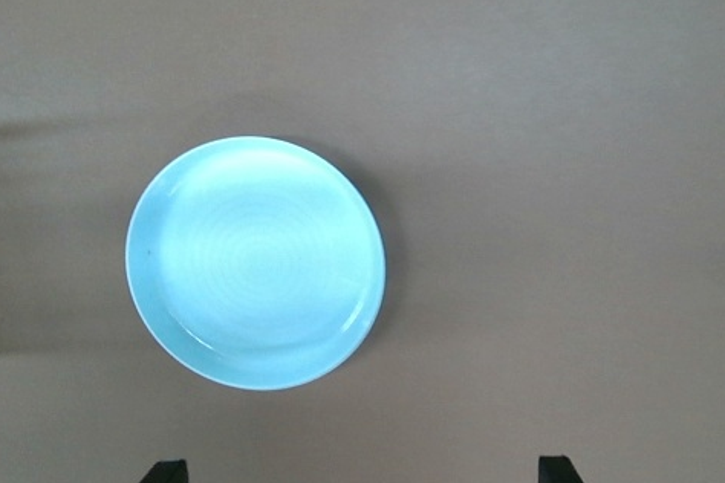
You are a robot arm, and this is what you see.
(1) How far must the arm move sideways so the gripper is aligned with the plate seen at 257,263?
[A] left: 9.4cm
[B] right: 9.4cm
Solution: A
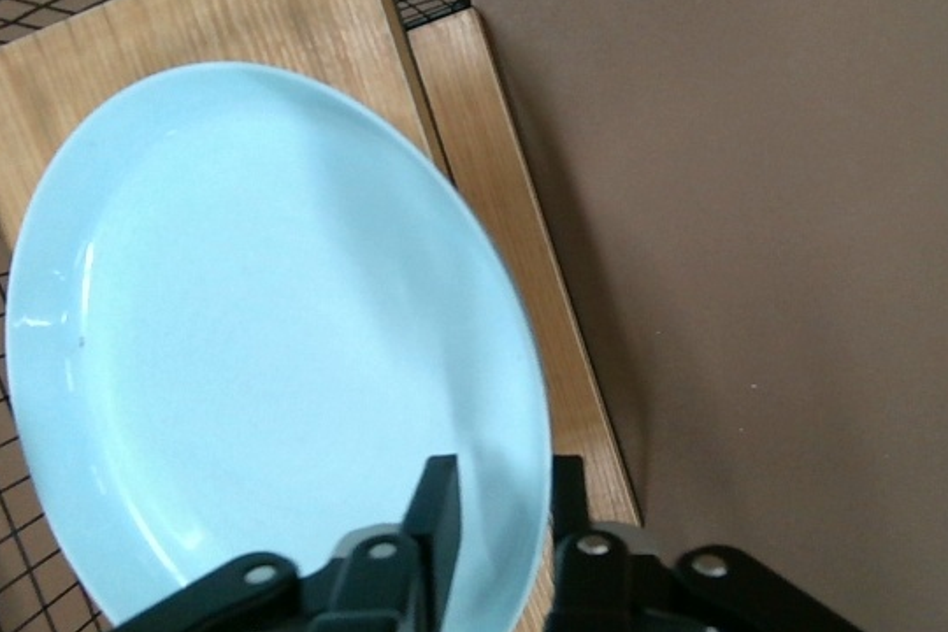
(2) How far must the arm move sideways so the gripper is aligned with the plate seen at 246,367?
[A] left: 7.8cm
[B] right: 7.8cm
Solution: A
